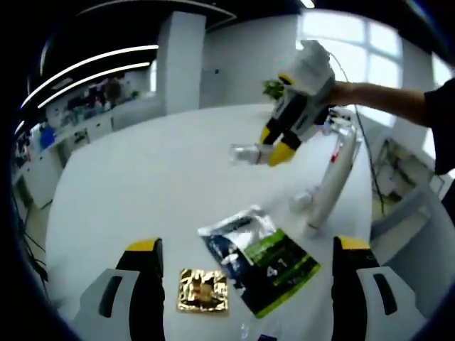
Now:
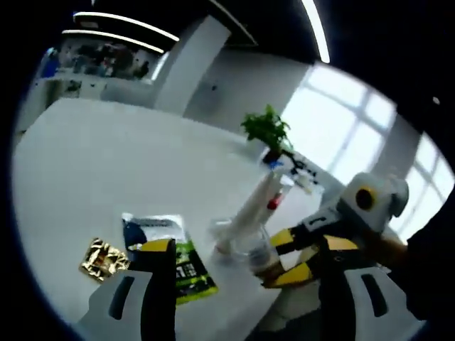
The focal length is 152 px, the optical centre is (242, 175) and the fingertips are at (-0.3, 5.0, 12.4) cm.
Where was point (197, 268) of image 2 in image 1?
[296, 253]
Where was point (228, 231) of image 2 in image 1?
[312, 202]
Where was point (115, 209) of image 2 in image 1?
[186, 230]
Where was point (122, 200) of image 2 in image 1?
[187, 217]
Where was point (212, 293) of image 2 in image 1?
[316, 270]
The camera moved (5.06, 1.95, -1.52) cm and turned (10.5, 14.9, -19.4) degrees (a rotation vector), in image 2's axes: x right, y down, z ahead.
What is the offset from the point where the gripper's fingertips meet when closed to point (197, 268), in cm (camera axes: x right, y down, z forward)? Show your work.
In image 1: (296, 253)
Lens distortion: too large to triangulate
Depth ~ 18.9 cm
Right of the camera ~ -6.7 cm
Down from the camera ~ 14.1 cm
From the fingertips = (right, down, depth) - fingertips = (-6.7, 14.1, 18.9) - (-0.3, 5.0, 12.4) = (-6.4, 9.1, 6.5) cm
Between the fingers? no
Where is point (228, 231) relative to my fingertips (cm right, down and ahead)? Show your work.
In image 1: (312, 202)
Lens distortion: too large to triangulate
Depth ~ 19.9 cm
Right of the camera ~ -1.9 cm
Down from the camera ~ 7.7 cm
From the fingertips = (right, down, depth) - fingertips = (-1.9, 7.7, 19.9) - (-0.3, 5.0, 12.4) = (-1.6, 2.7, 7.5) cm
Between the fingers? no
